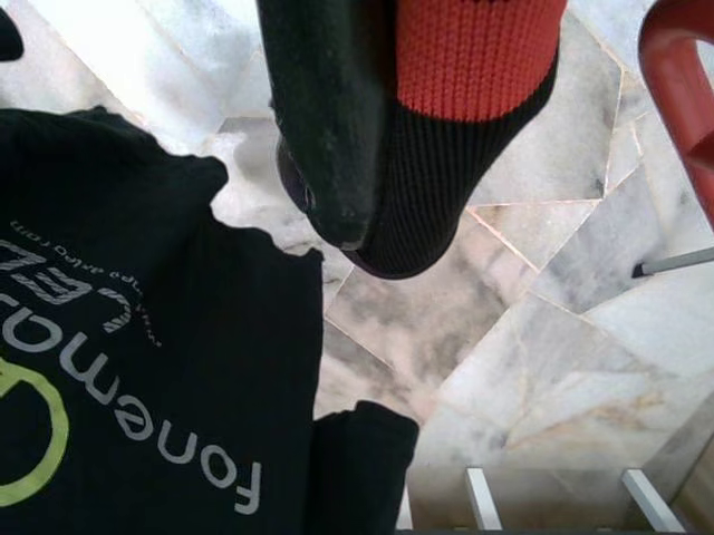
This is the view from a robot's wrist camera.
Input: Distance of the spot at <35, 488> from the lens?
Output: 16.0 centimeters
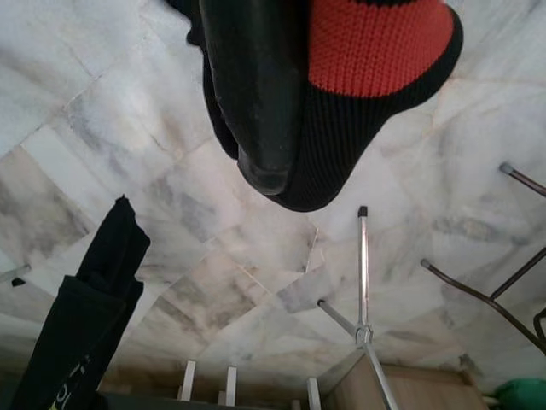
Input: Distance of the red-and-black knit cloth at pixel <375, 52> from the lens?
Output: 5.9 centimeters
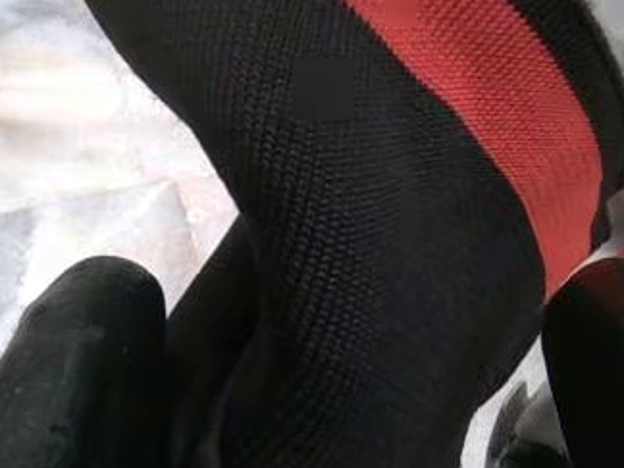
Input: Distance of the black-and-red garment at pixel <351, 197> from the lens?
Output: 7.3 centimeters
